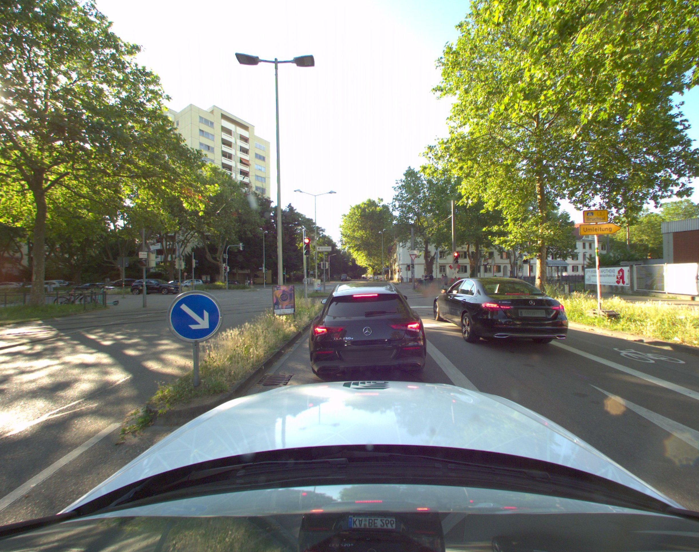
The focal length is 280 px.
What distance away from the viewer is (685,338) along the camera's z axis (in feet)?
18.0

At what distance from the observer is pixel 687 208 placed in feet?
239

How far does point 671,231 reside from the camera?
19.1m

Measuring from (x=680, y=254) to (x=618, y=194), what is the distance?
398 inches

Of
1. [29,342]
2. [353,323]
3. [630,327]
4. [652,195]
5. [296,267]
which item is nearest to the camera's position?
[353,323]

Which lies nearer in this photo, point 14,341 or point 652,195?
point 14,341

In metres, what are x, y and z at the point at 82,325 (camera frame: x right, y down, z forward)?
(-9.75, 1.79, 10.67)

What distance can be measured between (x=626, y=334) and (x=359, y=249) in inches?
2234

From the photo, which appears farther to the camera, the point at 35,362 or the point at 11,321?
the point at 11,321

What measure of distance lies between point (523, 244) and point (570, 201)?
565 centimetres

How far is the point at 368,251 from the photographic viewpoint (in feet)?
214

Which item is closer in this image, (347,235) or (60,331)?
(60,331)

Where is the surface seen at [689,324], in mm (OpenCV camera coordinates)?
(8646, 1207, 6664)

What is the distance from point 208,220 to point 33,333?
31.2m

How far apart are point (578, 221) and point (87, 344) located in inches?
563

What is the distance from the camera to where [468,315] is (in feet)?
20.3

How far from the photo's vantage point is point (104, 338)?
8179 mm

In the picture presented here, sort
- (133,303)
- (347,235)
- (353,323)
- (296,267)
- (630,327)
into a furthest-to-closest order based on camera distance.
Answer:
(347,235) → (296,267) → (133,303) → (630,327) → (353,323)

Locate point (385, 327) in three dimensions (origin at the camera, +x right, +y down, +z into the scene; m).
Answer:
(0.49, 0.68, 3.70)

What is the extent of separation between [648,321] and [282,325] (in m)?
9.79

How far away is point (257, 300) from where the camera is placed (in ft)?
64.3

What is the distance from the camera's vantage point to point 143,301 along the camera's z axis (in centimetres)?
2081

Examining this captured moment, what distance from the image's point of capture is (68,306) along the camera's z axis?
50.2 ft
